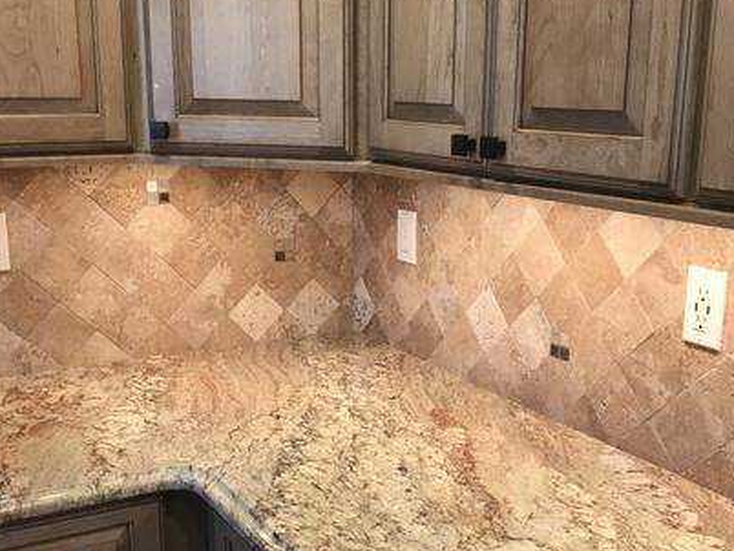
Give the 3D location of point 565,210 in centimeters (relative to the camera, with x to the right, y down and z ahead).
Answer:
(37, -12, 172)

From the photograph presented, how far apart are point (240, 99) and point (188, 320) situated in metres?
0.65

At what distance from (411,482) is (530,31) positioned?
72 centimetres

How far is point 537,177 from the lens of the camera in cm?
135

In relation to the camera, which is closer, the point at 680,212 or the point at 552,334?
the point at 680,212

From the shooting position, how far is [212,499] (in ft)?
4.93

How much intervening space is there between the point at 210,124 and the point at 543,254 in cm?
68

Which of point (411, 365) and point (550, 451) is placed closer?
point (550, 451)

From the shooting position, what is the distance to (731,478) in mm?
1437

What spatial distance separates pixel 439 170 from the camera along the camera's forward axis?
1.58 metres

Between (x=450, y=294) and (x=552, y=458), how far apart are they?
0.57m

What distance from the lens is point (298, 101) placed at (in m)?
1.78

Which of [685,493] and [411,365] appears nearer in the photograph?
[685,493]

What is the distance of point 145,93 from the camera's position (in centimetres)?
181

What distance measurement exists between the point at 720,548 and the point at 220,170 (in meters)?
1.41

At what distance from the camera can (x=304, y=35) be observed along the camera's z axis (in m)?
1.75

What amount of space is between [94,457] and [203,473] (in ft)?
0.69

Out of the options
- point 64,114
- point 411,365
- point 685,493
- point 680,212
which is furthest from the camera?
point 411,365

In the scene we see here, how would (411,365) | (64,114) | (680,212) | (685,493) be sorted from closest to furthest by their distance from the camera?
(680,212) < (685,493) < (64,114) < (411,365)

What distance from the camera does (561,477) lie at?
152cm

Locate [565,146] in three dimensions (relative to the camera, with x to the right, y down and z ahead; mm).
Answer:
(270, -175, 1273)

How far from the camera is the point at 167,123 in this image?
5.93ft

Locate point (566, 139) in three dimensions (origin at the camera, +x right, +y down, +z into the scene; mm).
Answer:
(271, -184, 1268)
